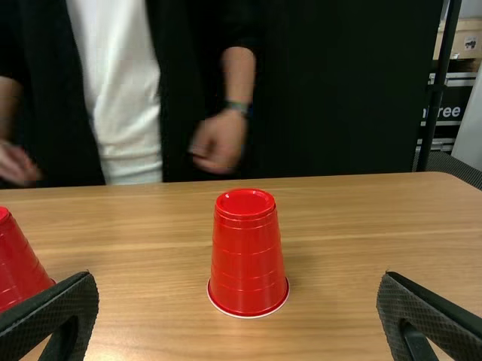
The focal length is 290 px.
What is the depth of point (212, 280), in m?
0.33
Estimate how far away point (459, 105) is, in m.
2.08
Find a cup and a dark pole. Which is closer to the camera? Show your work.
Cup: pixel (248, 286), depth ≈ 29.9 cm
Dark pole: pixel (424, 156), depth ≈ 114.1 cm
Compare the depths: 29.9 < 114.1
Closer to the camera: cup
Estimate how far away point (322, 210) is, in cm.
50.5
